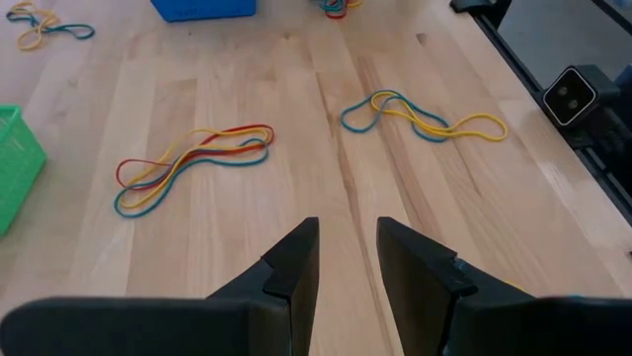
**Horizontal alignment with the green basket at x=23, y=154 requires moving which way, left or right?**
left

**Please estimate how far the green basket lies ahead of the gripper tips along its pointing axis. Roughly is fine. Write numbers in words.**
eighteen centimetres

